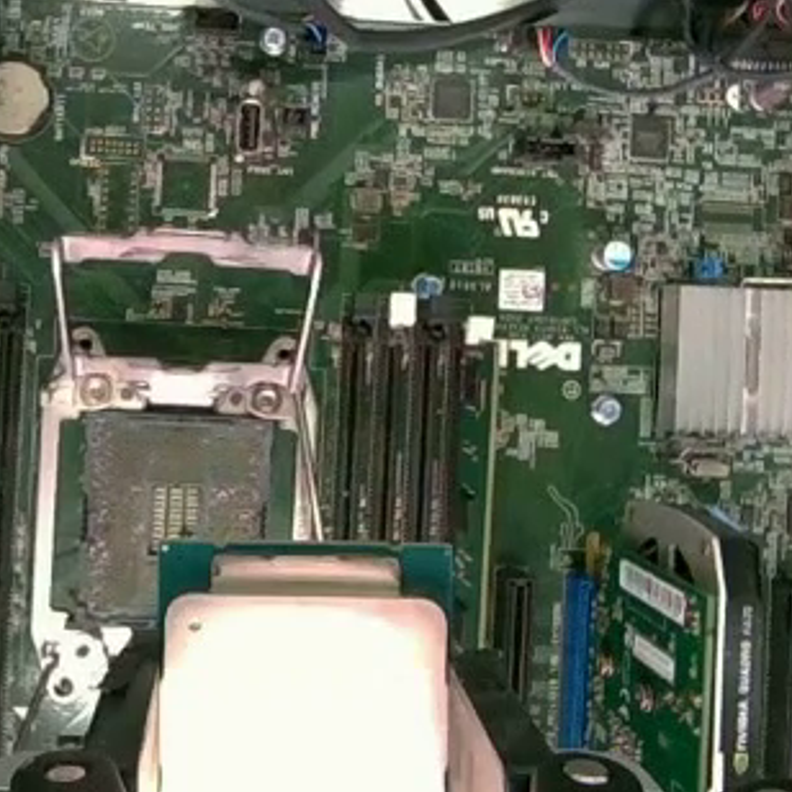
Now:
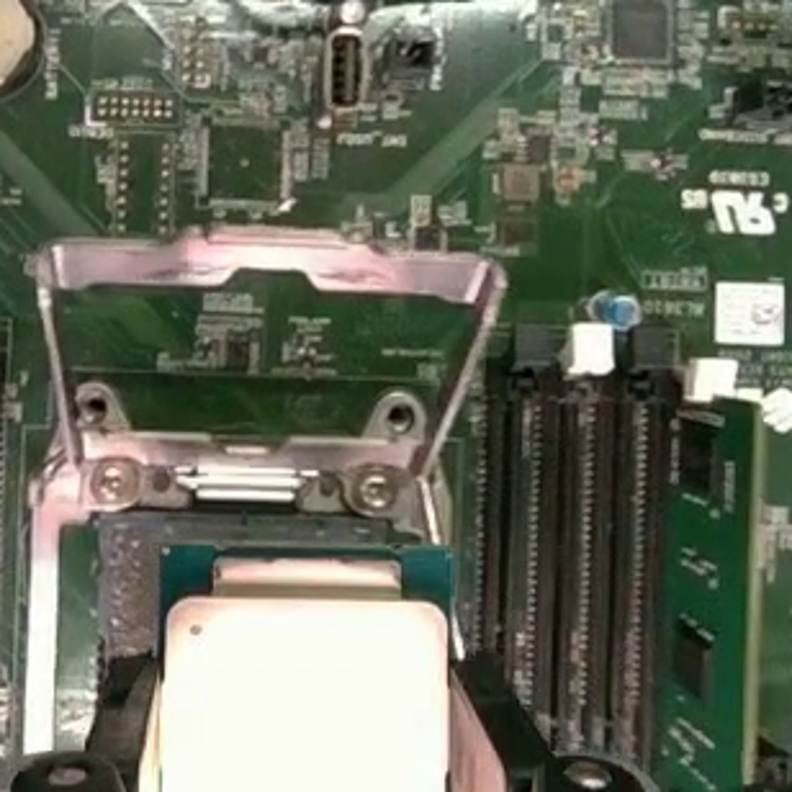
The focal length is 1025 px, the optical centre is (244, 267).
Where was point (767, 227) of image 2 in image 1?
[535, 232]
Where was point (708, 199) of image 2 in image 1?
[495, 213]
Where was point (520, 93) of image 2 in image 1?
[370, 141]
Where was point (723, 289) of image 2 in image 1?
[504, 273]
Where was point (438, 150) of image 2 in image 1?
[315, 178]
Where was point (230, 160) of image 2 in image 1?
[176, 183]
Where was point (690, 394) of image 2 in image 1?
[467, 339]
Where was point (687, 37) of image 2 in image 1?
[484, 105]
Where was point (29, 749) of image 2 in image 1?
[37, 566]
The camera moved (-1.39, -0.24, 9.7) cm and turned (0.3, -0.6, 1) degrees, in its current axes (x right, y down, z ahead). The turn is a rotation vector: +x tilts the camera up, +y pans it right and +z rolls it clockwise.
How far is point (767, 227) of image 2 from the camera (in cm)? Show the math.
Same point in image 1: (535, 232)
Lens distortion: small
Corrected for the turn = (535, 232) rotated by (-0.3, 0.6, -1) degrees = (546, 232)
Parallax in x = 546 - 767 = -221 px
Pixels from centre = 546 - 244 = 302 px
Depth = (focal length * move right - pixels from centre * move ahead) / parallax = (1025 * (-1.39) - 302 * 9.7) / (-221) = (-1424.75 - 2929.4) / (-221) = -4354.15 / (-221) = 19.7 cm
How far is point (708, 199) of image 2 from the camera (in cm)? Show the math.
Same point in image 1: (495, 213)
Lens distortion: small
Corrected for the turn = (495, 213) rotated by (-0.3, 0.6, -1) degrees = (505, 214)
Parallax in x = 505 - 708 = -203 px
Pixels from centre = 505 - 244 = 261 px
Depth = (focal length * move right - pixels from centre * move ahead) / parallax = (1025 * (-1.39) - 261 * 9.7) / (-203) = (-1424.75 - 2531.7) / (-203) = -3956.45 / (-203) = 19.5 cm
